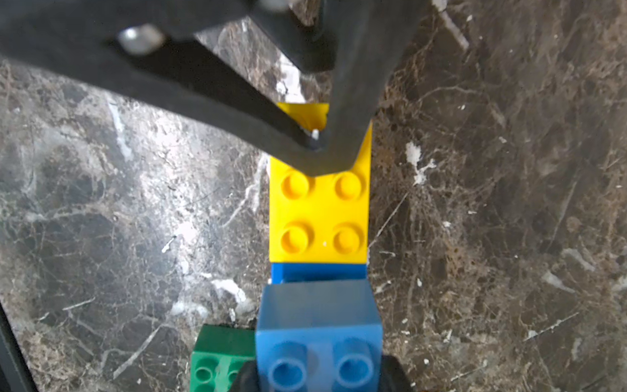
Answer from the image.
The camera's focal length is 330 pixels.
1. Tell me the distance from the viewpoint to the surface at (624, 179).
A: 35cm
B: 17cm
B
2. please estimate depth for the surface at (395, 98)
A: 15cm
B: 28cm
A
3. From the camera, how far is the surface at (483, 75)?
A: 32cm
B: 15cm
B
